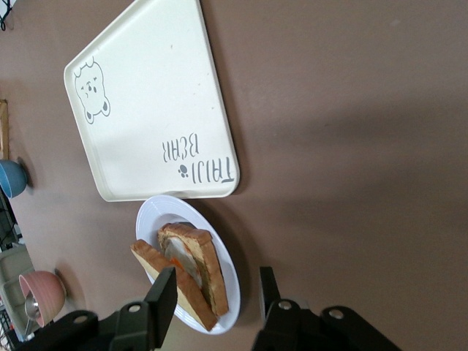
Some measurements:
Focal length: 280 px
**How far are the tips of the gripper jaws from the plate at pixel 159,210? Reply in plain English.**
About 27.3 cm from the plate at pixel 159,210.

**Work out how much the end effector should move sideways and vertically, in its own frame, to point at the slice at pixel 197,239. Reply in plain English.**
You'd move 3.4 cm left and 3.7 cm down.

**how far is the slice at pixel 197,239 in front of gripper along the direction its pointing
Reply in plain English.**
Approx. 17.7 cm.

